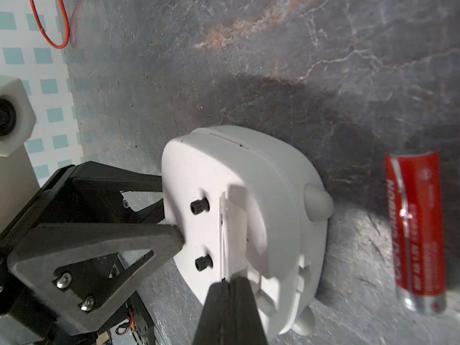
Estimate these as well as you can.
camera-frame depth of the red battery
3 in
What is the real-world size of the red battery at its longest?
2 in
